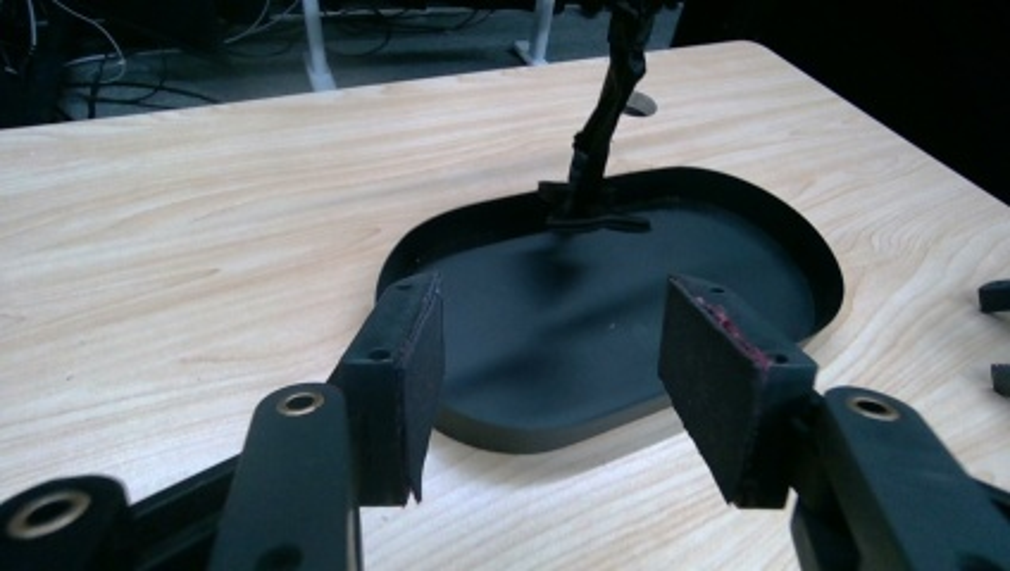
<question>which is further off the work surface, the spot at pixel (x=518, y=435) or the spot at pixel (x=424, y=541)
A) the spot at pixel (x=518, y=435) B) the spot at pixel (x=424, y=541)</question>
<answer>A</answer>
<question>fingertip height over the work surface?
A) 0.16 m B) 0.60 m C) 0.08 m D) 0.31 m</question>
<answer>A</answer>
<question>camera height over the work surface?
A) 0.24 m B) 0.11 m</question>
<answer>A</answer>
